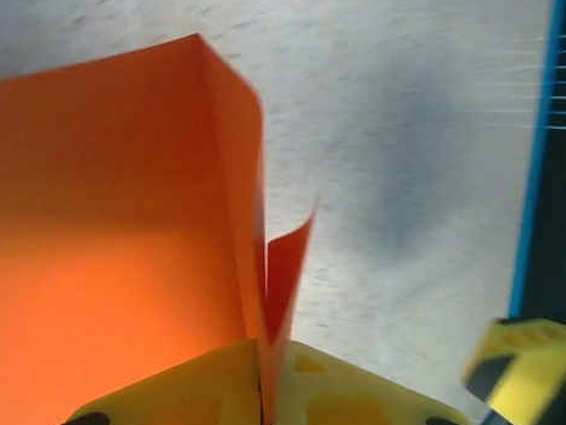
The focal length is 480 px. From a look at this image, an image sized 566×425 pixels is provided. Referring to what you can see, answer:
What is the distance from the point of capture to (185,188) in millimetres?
164

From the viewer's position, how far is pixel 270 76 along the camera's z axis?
0.204 metres

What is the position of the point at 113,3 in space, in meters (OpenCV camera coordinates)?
(-0.054, -0.067, 0.144)

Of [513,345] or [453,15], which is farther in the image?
[453,15]

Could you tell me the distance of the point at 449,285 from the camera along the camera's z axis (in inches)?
16.48

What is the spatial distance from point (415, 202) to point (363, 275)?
0.074 meters

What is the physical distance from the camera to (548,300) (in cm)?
63.9

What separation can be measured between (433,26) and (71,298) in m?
0.281

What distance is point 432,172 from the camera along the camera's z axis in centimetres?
35.0

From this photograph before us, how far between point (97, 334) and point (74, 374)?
14mm

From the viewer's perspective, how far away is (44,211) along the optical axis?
0.133m

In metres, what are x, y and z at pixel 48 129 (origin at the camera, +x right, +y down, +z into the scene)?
(-0.068, -0.024, 0.132)

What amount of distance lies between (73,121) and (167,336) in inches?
3.23

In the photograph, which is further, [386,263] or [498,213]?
[498,213]

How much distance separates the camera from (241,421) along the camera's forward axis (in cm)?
6.2

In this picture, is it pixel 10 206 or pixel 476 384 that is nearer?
pixel 10 206

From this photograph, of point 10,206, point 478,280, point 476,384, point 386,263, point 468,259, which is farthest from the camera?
point 478,280

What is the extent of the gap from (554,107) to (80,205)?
0.630 m

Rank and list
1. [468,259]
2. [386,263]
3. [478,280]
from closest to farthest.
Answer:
1. [386,263]
2. [468,259]
3. [478,280]

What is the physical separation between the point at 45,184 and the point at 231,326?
0.296 ft

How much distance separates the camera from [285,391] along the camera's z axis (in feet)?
0.228

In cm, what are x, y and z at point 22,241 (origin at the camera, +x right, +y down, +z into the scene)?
(-7.4, 0.8, 13.1)

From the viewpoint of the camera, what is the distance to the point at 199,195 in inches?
6.61
